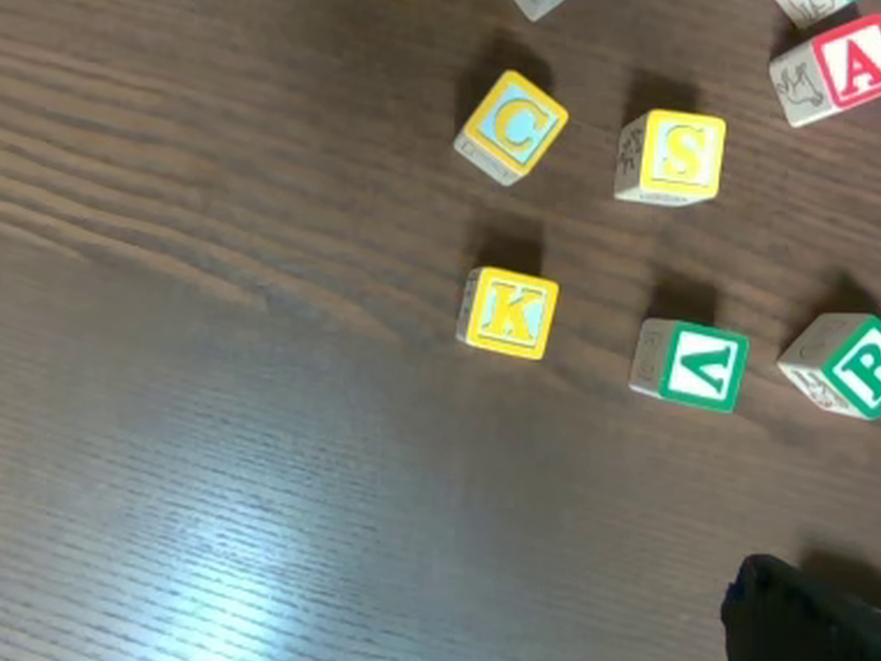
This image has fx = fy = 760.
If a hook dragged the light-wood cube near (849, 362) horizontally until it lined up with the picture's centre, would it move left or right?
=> left
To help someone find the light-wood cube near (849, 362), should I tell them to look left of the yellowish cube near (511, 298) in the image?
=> no
